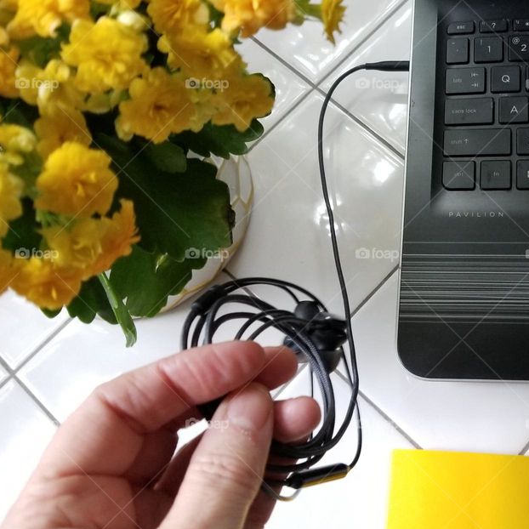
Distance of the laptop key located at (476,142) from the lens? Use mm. 473 mm
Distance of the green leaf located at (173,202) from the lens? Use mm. 377 mm
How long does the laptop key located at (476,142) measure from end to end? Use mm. 34 mm
